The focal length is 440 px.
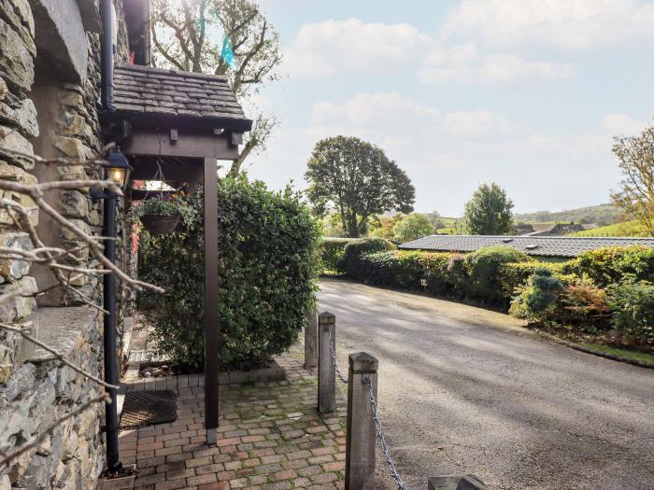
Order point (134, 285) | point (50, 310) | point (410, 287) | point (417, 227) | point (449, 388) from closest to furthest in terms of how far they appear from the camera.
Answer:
point (134, 285)
point (50, 310)
point (449, 388)
point (410, 287)
point (417, 227)

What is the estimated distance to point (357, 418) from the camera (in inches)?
149

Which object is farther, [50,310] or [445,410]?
[445,410]

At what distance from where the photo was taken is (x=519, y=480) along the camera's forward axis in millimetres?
4176

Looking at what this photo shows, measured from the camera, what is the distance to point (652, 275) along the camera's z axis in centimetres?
991

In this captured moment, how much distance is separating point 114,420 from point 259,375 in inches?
109

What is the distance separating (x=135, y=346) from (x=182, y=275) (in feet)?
9.31

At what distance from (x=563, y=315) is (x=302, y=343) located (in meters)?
6.61

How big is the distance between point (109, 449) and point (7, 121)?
11.0ft

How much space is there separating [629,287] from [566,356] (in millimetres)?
2182

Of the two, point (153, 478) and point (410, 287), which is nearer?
point (153, 478)

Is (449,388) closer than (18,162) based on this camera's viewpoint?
No

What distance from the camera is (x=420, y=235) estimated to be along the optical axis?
143 feet

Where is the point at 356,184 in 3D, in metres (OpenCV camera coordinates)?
(3.32, -6.85, 49.91)

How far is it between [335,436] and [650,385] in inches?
213

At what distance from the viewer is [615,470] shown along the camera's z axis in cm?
440

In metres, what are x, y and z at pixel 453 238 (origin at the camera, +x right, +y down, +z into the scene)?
(7.19, -0.37, 25.11)

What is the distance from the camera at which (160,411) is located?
548 centimetres

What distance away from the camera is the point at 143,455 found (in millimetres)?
4477

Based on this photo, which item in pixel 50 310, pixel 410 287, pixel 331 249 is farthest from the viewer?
pixel 331 249

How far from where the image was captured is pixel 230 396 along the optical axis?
609 cm

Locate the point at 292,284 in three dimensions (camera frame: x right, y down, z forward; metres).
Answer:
(-0.54, 0.62, 7.03)

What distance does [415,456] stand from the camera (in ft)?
15.0
